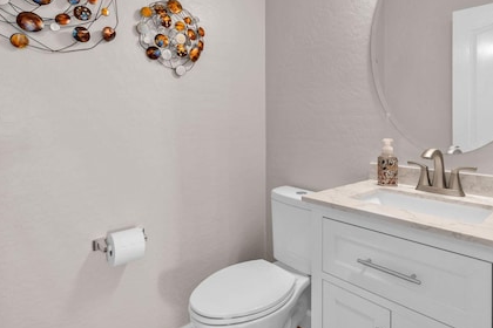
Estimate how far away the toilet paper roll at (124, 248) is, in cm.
135.5
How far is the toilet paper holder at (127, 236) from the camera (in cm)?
137.8
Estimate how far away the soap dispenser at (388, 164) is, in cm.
134.4
